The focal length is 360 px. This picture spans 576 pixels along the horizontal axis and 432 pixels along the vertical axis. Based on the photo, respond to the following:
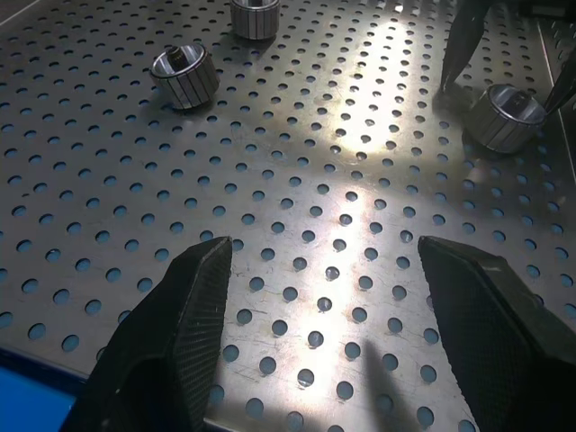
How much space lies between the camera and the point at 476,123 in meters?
0.198

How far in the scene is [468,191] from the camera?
0.185 m

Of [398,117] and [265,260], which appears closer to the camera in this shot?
[265,260]

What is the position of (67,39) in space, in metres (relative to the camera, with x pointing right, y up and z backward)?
(-0.156, 0.129, -0.245)

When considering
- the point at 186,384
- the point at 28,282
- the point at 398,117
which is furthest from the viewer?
the point at 398,117

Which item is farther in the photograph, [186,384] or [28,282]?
[28,282]

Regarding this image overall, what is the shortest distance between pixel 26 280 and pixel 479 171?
0.748 ft

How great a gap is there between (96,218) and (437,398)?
16.3 centimetres

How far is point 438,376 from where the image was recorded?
0.130 m

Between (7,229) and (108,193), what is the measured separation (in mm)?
45

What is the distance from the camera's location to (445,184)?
0.612 feet

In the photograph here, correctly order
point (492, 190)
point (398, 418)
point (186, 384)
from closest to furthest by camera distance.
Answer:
point (186, 384) → point (398, 418) → point (492, 190)

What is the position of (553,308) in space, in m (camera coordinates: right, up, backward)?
(0.115, -0.038, -0.149)

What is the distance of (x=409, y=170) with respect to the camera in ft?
0.625

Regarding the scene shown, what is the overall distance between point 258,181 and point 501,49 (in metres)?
0.230

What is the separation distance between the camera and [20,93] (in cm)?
21.1

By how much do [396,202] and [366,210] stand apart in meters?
0.017

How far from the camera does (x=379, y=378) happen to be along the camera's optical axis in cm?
13.0

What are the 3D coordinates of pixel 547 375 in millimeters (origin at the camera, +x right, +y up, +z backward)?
(43, -26, -57)

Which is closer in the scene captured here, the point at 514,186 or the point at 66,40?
the point at 514,186

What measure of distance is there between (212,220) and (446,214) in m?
0.116

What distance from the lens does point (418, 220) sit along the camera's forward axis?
172 mm

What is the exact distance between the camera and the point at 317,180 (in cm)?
18.3
